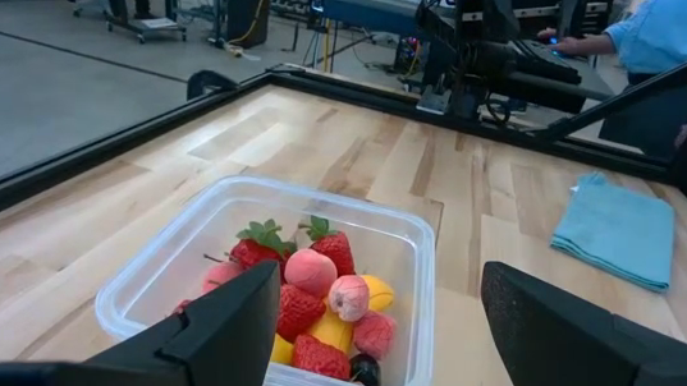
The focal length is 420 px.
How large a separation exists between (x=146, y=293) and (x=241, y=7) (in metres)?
4.529

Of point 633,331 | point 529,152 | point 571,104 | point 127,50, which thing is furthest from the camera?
point 127,50

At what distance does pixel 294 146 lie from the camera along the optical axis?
1.973 feet

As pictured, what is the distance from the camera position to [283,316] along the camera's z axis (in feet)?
0.906

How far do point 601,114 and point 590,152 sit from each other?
6.7 cm

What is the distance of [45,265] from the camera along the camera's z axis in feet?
1.045

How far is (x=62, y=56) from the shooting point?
3.348m

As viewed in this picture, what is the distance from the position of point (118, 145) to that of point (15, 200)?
0.464ft

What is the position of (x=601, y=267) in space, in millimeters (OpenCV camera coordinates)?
(278, 81, 439)

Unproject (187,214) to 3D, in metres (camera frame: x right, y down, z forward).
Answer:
(-0.119, 0.016, 0.315)

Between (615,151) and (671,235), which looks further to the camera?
(615,151)

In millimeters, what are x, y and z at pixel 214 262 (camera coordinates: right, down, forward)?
(-110, 59, 349)

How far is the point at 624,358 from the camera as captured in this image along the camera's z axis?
2.32 inches

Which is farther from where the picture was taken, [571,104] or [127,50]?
[127,50]

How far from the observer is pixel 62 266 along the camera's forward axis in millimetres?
320

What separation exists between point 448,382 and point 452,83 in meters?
0.581

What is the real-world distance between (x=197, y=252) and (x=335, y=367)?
0.503ft

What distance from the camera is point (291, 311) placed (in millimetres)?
280

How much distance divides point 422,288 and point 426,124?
1.728ft

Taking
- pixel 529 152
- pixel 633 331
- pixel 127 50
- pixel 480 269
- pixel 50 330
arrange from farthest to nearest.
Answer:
pixel 127 50
pixel 529 152
pixel 480 269
pixel 50 330
pixel 633 331

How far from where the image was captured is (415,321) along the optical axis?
0.253 metres

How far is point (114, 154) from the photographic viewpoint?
0.517m

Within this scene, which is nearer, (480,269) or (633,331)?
(633,331)
